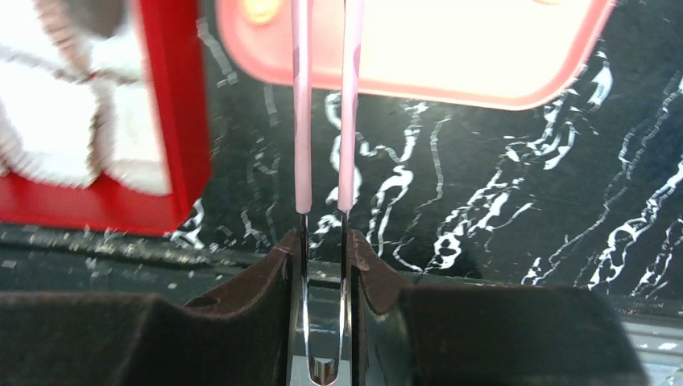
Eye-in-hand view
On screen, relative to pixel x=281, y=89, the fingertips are lower.
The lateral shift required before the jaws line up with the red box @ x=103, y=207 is 15.6 cm to the left.
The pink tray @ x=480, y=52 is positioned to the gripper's right.
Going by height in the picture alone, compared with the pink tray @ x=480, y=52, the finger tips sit lower.
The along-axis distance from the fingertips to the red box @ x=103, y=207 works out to 6.7 cm.
